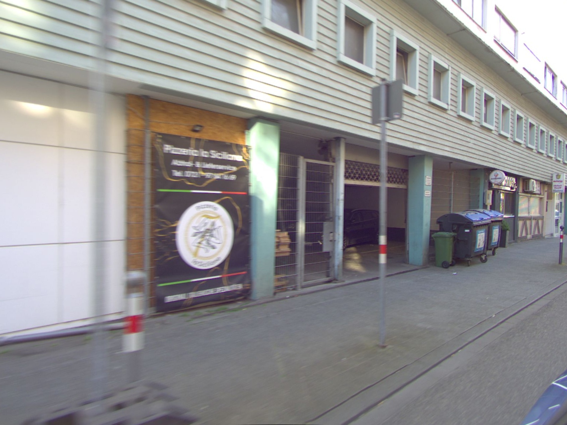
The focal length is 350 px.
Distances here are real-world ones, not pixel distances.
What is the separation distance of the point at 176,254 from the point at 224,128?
213 centimetres

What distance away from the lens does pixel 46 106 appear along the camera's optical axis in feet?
13.8

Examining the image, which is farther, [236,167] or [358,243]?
[358,243]

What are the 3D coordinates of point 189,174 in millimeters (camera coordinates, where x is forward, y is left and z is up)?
(5137, 1383, 537)

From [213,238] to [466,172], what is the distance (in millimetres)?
11658

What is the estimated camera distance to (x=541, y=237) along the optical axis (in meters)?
18.2

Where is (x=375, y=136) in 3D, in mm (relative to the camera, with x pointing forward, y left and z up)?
(7662, -1994, 1598)

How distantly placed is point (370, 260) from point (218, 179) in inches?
256

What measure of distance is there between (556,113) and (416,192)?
557 inches

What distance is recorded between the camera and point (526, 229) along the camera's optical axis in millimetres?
16687

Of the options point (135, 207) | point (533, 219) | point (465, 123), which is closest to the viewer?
point (135, 207)

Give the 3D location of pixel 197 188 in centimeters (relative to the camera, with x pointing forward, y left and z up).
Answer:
(521, 128, 35)

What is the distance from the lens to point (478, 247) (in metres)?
9.88

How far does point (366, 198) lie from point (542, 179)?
354 inches

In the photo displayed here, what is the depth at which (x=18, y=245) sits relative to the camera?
4072 millimetres

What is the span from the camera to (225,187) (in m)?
5.56

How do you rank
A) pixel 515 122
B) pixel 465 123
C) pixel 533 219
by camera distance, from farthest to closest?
pixel 533 219 → pixel 515 122 → pixel 465 123

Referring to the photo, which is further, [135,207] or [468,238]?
[468,238]

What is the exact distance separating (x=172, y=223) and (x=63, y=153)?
1.57 metres

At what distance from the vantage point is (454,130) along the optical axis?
1036 centimetres

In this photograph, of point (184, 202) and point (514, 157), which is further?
point (514, 157)

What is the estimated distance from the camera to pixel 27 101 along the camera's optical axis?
4081 millimetres

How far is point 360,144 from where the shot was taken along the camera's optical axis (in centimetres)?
854
